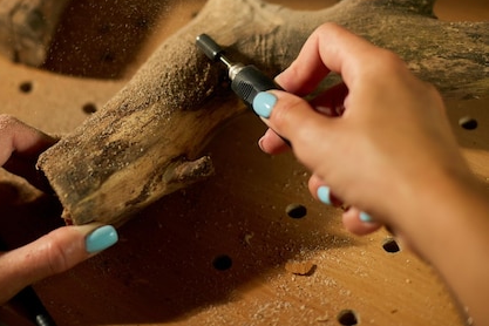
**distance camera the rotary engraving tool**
Roughly 59.8 centimetres from the viewpoint.

